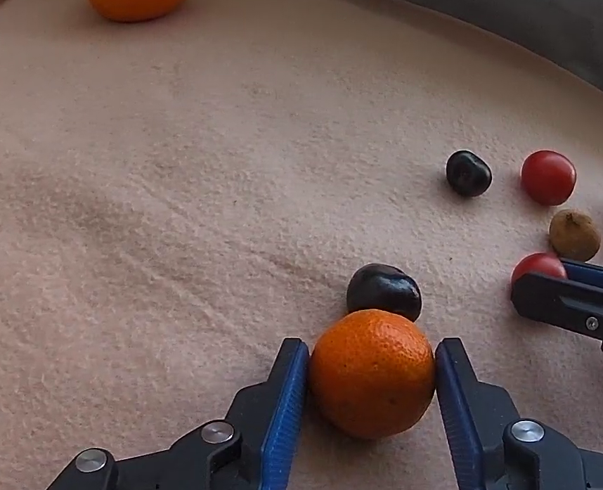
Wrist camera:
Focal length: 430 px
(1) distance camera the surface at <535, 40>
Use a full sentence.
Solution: The depth of the surface at <535, 40> is 32.4 cm.
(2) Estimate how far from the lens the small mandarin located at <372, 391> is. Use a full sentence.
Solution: The distance from the camera to the small mandarin located at <372, 391> comes out to 10.3 cm.
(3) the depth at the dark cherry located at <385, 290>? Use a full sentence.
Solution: In camera coordinates, the dark cherry located at <385, 290> has a depth of 13.5 cm.
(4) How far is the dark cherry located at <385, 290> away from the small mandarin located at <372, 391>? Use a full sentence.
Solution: The straight-line distance between the dark cherry located at <385, 290> and the small mandarin located at <372, 391> is 4.0 cm.
